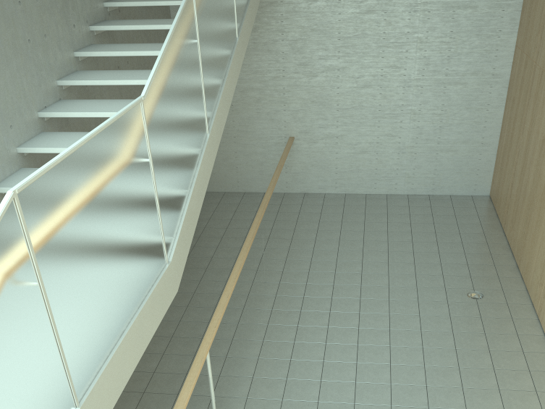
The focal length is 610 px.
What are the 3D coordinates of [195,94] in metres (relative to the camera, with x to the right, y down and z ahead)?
(-0.56, -0.76, 4.95)

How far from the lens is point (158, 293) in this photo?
12.8ft

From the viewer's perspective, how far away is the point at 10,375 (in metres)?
2.24

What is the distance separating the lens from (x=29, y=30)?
18.9 ft

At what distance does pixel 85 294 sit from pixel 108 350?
376 mm

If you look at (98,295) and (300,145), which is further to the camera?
(300,145)

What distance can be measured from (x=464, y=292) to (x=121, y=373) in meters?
4.84

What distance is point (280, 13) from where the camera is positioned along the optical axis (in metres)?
9.49

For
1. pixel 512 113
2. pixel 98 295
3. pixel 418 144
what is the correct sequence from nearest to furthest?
1. pixel 98 295
2. pixel 512 113
3. pixel 418 144

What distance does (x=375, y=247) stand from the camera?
826cm

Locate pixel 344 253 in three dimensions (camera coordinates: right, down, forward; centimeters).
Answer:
(93, 62, 811)

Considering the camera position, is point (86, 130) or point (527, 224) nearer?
point (86, 130)

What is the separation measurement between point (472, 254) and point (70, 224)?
619cm

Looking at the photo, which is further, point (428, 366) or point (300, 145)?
point (300, 145)

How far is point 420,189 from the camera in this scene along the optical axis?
9.99 metres

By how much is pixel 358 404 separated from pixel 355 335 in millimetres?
1150

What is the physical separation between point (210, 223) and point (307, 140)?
2.01 meters

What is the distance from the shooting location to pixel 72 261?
2810mm

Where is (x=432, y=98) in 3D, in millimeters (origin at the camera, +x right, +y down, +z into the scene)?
(2282, -1427, 9550)

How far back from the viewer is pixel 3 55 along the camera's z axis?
17.5 ft

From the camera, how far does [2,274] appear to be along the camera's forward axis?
2260 mm

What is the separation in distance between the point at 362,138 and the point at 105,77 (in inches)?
183

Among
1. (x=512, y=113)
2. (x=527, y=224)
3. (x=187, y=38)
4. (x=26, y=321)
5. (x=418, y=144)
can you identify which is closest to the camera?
(x=26, y=321)
